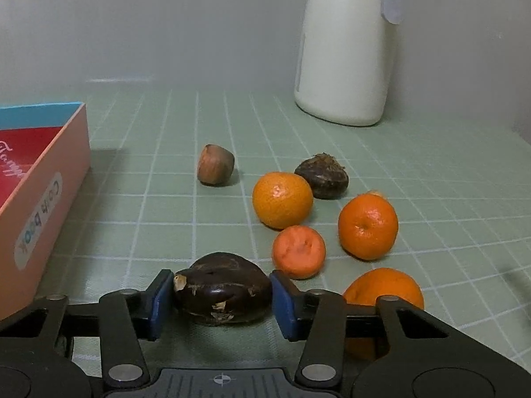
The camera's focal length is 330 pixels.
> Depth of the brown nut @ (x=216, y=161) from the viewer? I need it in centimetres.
Maybe 24.1 cm.
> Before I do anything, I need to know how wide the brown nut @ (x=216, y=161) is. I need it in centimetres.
It's about 2.7 cm across.
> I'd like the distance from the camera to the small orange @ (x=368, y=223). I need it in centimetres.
Around 17.6 cm.
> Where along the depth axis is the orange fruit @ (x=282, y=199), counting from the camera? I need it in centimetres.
That's 19.6 cm.
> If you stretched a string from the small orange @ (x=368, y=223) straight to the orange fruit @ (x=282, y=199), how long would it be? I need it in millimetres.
Approximately 53 mm.
